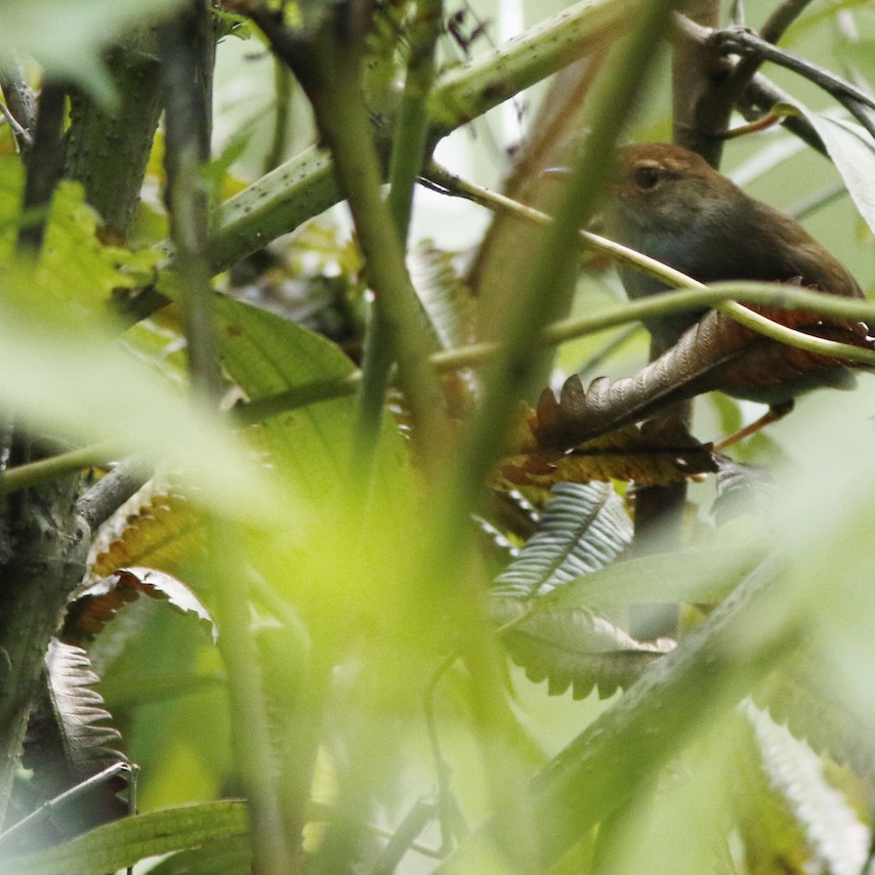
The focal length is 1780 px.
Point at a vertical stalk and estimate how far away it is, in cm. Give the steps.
Position in the image: (44, 162)
Endpoints: (30, 248), (56, 82)
Size in pixels = √((56 - 30)² + (248 - 82)²) = 168 px
Real size ≈ 3.7 cm
Distance = focal length · real size / size in pixels = 1780 · 3.7 / 168 = 39.2 cm
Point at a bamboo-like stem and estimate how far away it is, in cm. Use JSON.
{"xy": [692, 284], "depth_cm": 51.0}
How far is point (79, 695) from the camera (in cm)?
55.4
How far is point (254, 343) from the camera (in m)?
0.526
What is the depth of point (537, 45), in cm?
52.5
